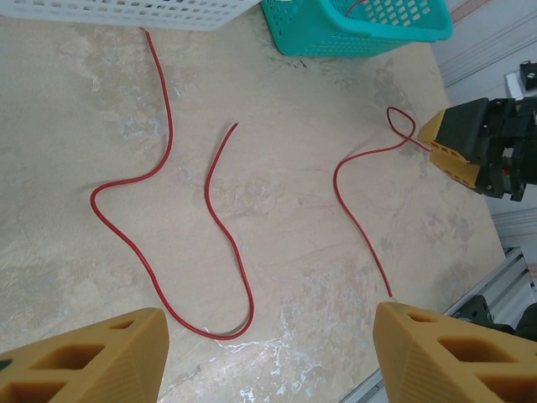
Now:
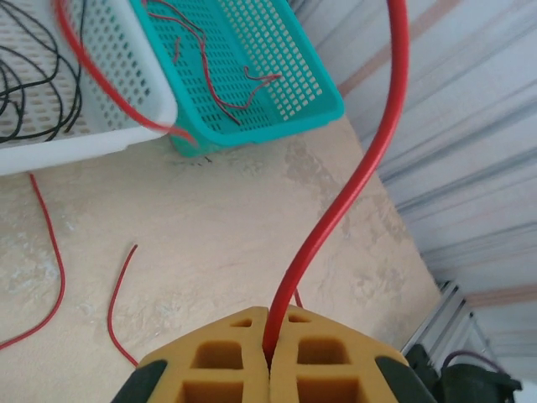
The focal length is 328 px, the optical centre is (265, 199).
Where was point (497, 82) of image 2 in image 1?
out of view
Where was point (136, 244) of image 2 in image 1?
[235, 123]
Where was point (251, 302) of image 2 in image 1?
[331, 210]
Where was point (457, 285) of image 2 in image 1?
[522, 253]
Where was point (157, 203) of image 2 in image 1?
[254, 92]
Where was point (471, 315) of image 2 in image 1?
[531, 285]
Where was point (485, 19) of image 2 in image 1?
out of view
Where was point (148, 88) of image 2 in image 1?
out of view
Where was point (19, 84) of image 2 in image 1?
out of view
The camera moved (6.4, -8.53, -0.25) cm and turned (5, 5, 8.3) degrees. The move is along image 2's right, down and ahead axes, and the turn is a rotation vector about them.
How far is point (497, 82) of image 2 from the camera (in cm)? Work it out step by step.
Same point in image 1: out of view, so can't triangulate
Estimated depth ≈ 54.4 cm
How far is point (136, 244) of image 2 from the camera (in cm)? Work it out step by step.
Same point in image 1: (235, 123)
Lens distortion: small
Corrected for the turn = (235, 123) rotated by (-5, -5, -8.3) degrees = (198, 159)
Shift in y = 159 - 244 = -85 px
Pixels from centre = 159 - 199 = -40 px
Depth = (focal length · move down - pixels from centre · move ahead) / shift = (328 · (-8.53) - (-40) · (-0.25)) / (-85) = (-2797.84 - 10) / (-85) = -2807.84 / (-85) = 33.0 cm
